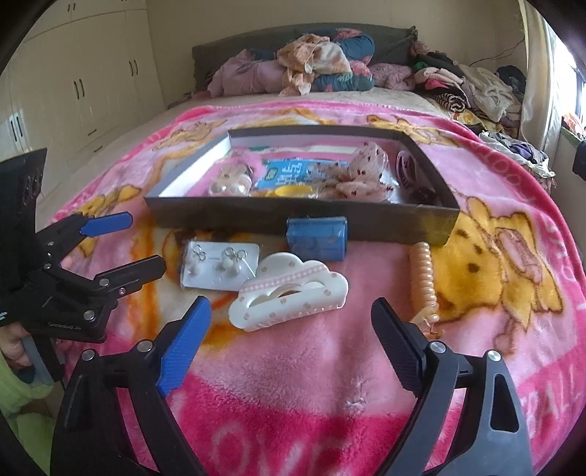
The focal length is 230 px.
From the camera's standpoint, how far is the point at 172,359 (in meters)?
0.067

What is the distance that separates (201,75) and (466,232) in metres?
2.550

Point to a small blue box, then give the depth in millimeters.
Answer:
(317, 238), 155 millimeters

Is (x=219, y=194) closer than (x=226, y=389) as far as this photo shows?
No

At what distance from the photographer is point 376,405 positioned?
0.316 ft

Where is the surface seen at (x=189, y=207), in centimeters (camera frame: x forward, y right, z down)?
(19.3, -9.4, -3.0)

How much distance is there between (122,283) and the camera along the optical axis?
4.35 inches

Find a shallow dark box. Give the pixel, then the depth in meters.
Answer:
[256,216], 0.185 meters

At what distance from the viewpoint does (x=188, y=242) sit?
183 mm

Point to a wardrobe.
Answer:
(73, 73)

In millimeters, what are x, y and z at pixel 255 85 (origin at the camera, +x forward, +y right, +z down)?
(1102, -214, -925)

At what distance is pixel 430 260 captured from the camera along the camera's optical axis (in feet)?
0.477

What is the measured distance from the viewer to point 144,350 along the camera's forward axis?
6.4cm

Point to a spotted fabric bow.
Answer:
(363,172)

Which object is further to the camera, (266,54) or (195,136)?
(266,54)

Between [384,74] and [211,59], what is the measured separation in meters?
1.646

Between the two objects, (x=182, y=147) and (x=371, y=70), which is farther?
(x=371, y=70)

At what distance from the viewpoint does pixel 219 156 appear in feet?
1.131

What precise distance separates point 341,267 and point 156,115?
10.208 feet

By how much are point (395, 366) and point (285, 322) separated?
0.085m

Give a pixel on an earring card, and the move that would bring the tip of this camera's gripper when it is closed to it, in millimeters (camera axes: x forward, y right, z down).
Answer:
(220,267), offset (45, -58, -14)

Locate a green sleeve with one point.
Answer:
(17,393)

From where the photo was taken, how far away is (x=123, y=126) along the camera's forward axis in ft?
5.746
